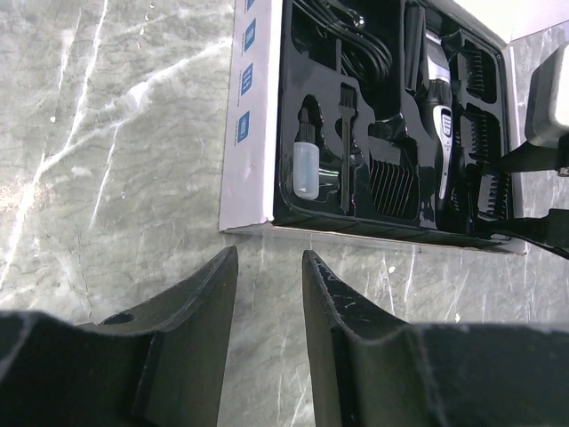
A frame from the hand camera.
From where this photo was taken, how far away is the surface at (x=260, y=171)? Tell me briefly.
That's 6.9 in.

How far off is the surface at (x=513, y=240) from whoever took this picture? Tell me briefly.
About 12.0 in.

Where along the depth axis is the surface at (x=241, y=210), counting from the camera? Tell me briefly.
It's about 7.5 in away.

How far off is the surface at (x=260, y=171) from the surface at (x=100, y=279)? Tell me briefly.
Looks like 4.0 in.

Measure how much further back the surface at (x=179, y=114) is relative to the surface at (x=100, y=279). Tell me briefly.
The surface at (x=179, y=114) is 1.3 in farther back.

